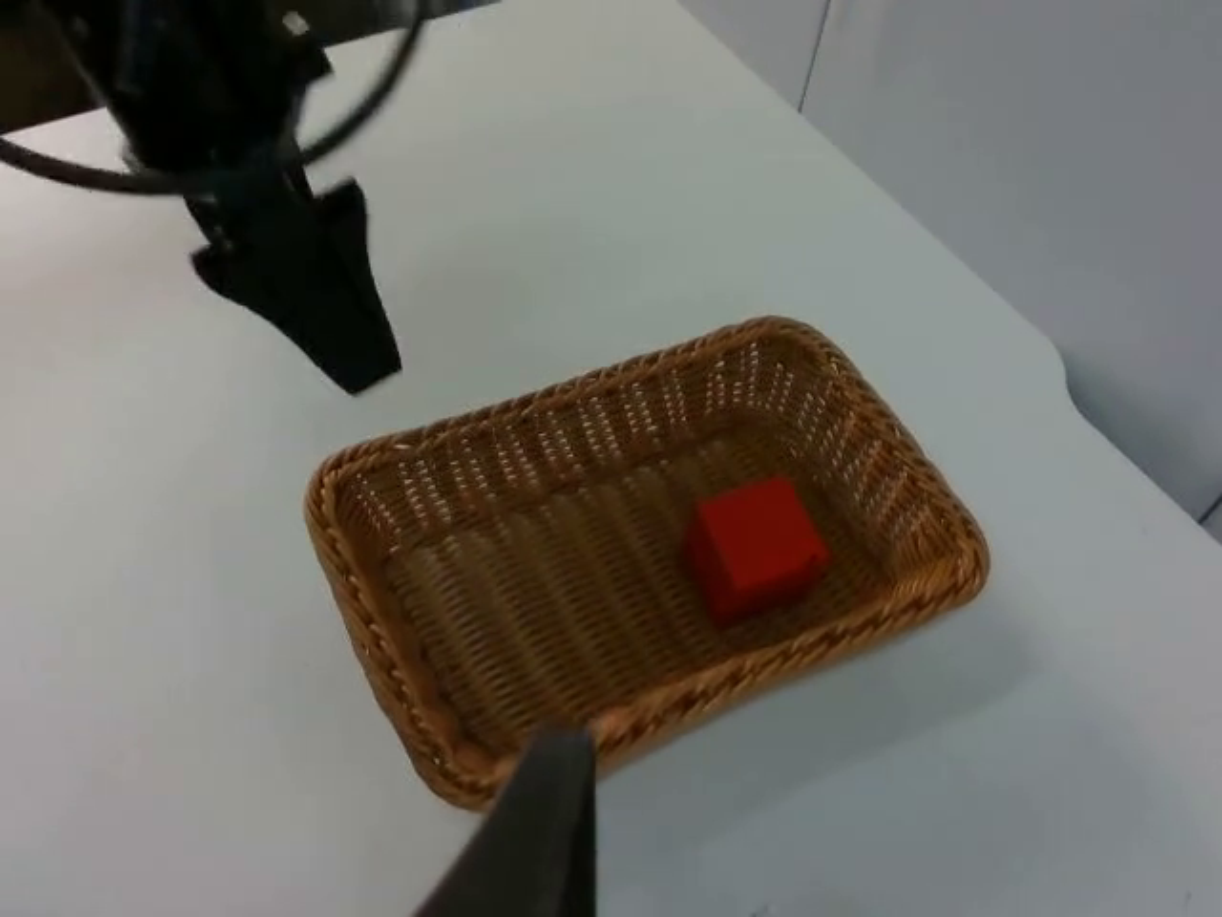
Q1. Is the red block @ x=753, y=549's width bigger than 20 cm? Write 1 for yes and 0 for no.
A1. 0

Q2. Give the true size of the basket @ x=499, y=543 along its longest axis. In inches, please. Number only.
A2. 11.7

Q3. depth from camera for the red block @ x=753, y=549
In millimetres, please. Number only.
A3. 550

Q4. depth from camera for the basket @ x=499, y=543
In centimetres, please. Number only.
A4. 60.1

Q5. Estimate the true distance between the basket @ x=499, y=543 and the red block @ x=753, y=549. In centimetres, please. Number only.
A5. 13.5

